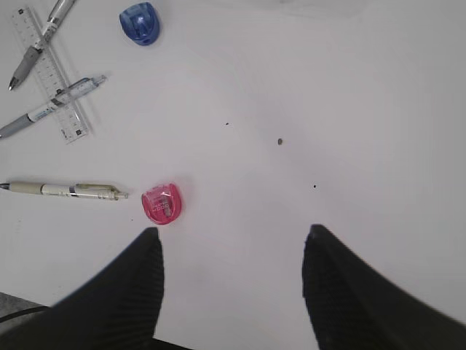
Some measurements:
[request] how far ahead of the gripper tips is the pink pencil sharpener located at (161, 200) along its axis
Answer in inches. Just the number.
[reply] 8.8
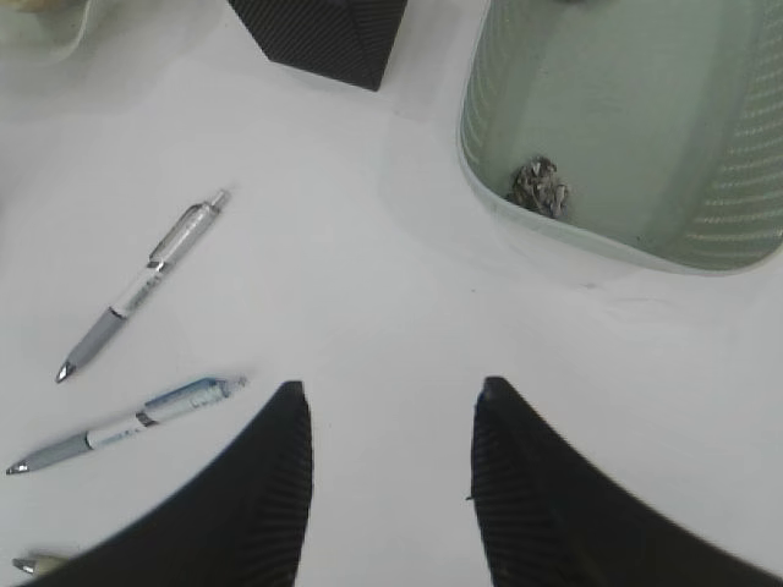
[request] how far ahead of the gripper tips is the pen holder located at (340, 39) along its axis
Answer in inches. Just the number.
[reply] 8.7
